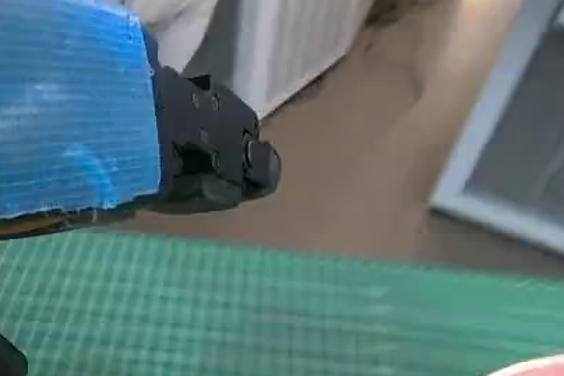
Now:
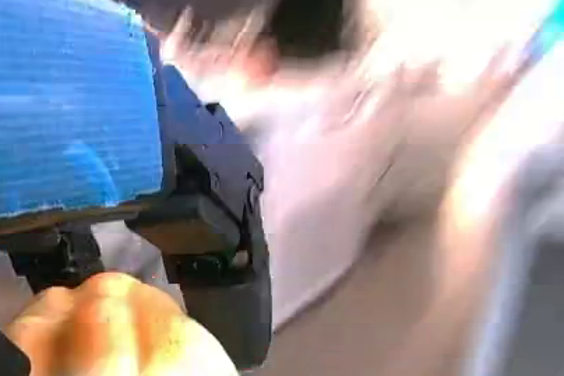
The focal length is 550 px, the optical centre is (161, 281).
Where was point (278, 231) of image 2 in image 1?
[286, 0]
